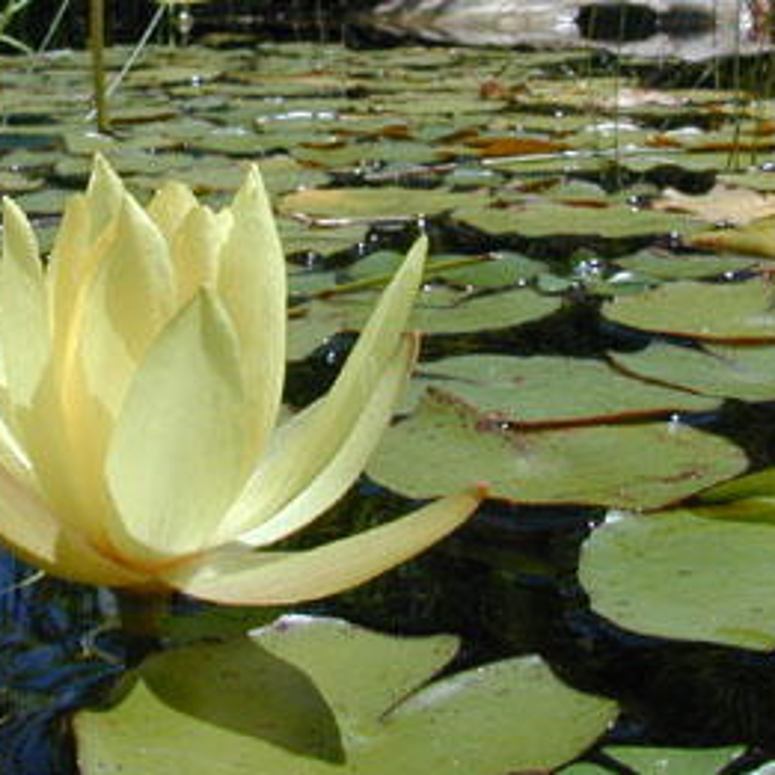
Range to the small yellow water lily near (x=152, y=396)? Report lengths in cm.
45.1 centimetres from the camera.
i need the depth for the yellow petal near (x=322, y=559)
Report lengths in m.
0.477 metres.
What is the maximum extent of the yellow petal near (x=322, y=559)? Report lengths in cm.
Estimated 6.7 centimetres.
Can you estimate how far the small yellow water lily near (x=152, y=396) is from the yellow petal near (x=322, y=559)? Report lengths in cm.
Roughly 5.6 centimetres.
